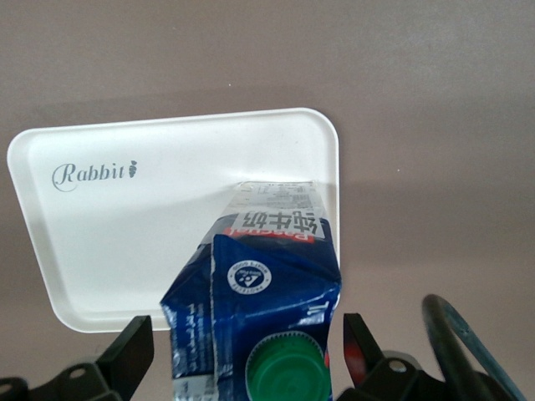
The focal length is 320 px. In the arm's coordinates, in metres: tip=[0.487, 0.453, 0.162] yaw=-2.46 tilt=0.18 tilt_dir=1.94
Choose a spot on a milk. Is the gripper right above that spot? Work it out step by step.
Milk: pixel (260, 310)
Spot straight below the gripper: (248, 319)
Error right in the picture ≈ 0.009 m
Error up in the picture ≈ 0.034 m
Picture right, in the arm's axes = (cos(yaw), sin(yaw)) = (cos(-2.46), sin(-2.46)) = (-0.777, -0.630)
Picture up, in the arm's axes = (-sin(yaw), cos(yaw)) = (0.630, -0.777)
Move = error right × picture right + error up × picture up = 0.009 × (-0.777, -0.630) + 0.034 × (0.630, -0.777) = (0.014, -0.032) m
New position = tip + move = (0.487, 0.453) + (0.014, -0.032) = (0.501, 0.421) m
Distance to move = √(0.014² + (-0.032)²) = 0.035 m
Lined up (within 0.02 m)? 0.035 ≥ 0.02, so no
